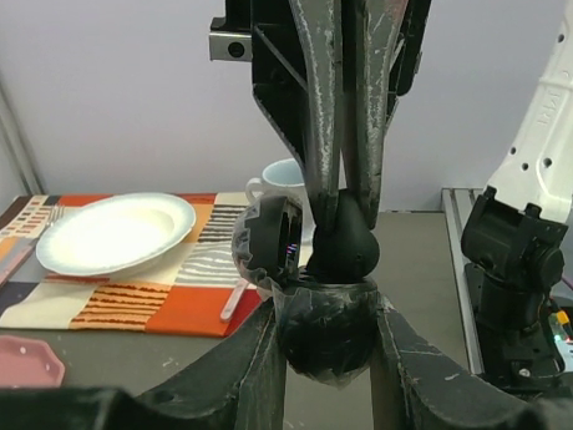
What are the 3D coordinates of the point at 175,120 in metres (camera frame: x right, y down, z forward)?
(-0.178, -0.151, 0.808)

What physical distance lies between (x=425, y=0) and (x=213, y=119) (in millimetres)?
653

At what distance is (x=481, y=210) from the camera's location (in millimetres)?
449

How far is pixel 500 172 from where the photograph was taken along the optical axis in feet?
1.450

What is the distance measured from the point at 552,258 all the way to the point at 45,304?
0.571 meters

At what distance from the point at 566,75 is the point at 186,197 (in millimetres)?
583

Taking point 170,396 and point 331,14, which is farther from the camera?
point 331,14

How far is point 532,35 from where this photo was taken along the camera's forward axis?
25.94 inches

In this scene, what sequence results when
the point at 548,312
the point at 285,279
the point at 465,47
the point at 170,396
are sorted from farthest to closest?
1. the point at 465,47
2. the point at 548,312
3. the point at 285,279
4. the point at 170,396

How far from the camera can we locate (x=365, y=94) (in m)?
0.124

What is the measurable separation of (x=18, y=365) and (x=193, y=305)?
0.188 meters

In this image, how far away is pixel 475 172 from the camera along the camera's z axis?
0.770m

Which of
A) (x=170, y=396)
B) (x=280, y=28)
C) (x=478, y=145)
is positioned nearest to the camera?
(x=170, y=396)

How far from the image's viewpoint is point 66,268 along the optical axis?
0.623 metres

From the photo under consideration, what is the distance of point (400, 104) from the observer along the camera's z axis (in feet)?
2.410

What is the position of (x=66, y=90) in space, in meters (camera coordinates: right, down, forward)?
(-0.351, -0.199, 0.819)

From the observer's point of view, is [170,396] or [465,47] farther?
[465,47]

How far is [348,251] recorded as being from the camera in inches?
4.66

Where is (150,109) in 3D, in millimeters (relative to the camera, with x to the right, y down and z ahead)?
(-216, -168, 806)

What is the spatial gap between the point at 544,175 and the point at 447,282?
0.214m

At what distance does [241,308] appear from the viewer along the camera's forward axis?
570 mm

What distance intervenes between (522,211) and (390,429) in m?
0.387

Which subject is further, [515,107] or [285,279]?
[515,107]
